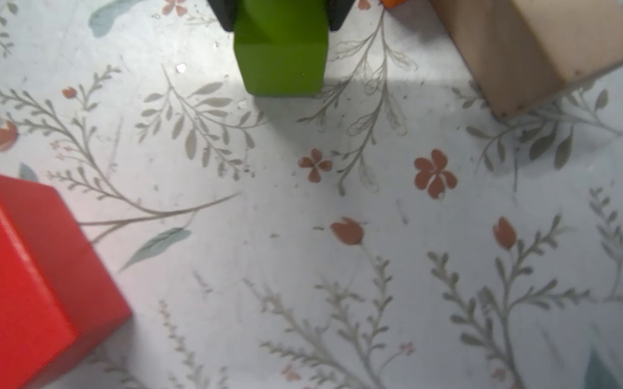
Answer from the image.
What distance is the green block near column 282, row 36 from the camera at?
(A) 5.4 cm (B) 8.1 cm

(B)

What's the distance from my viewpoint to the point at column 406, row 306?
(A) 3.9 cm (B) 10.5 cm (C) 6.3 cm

(B)

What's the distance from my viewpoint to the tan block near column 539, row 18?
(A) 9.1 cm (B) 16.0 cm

(A)

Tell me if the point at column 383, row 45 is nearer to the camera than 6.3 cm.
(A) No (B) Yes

(A)

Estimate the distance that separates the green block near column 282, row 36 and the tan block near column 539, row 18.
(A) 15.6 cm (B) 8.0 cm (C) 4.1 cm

(B)

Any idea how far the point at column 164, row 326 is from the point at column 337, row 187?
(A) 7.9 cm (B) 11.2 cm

(A)

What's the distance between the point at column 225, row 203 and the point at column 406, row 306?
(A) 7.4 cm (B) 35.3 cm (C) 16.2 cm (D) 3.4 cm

(A)

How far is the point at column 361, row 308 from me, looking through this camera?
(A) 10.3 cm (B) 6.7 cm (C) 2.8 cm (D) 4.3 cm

(A)

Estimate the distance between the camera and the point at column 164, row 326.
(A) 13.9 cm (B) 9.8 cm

(B)

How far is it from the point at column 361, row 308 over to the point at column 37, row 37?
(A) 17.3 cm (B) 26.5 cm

(A)

